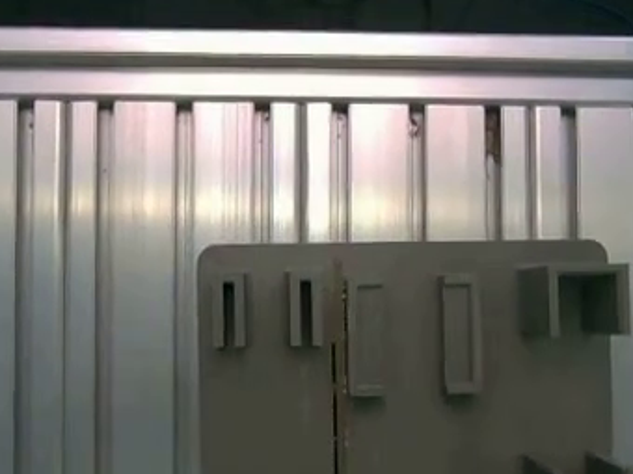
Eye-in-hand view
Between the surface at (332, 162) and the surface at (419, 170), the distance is 1.8 inches.
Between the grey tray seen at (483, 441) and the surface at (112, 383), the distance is 7.3 inches.
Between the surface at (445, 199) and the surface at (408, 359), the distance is 3.3 inches.
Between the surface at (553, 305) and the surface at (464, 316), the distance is 1.7 inches.
